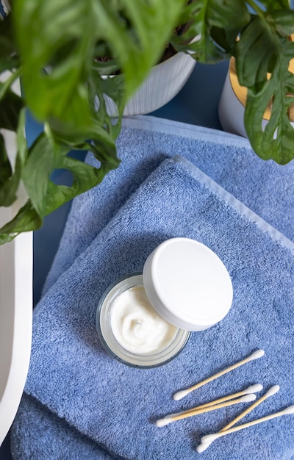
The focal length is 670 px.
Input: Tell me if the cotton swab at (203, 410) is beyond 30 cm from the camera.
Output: yes
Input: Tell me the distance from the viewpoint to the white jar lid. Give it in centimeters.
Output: 47.6
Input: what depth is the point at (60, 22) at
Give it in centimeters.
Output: 26.7
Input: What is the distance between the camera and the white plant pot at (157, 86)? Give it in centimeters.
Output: 47.7
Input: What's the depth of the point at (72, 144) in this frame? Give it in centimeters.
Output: 33.6
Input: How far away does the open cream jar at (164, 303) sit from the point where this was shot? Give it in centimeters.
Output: 45.9
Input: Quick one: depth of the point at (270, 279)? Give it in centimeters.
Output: 52.2
